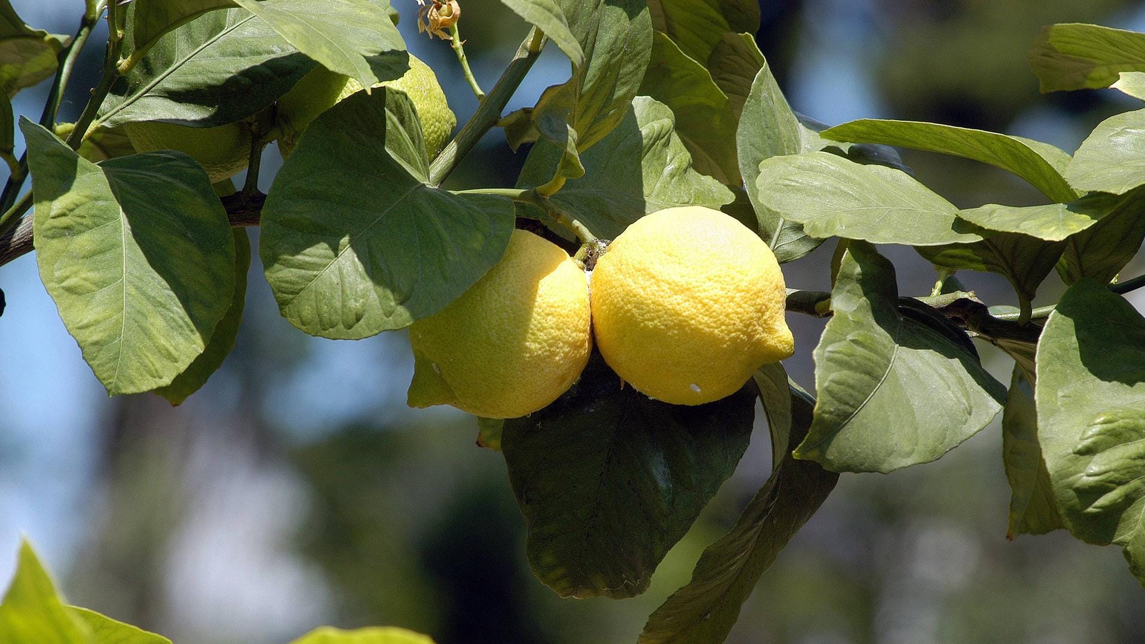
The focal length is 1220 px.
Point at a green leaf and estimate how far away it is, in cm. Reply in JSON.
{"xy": [131, 257], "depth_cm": 42.3}
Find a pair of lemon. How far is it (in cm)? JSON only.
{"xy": [632, 310], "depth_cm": 43.6}
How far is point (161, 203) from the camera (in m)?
0.438
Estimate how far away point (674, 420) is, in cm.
50.1
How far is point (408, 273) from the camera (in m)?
0.412
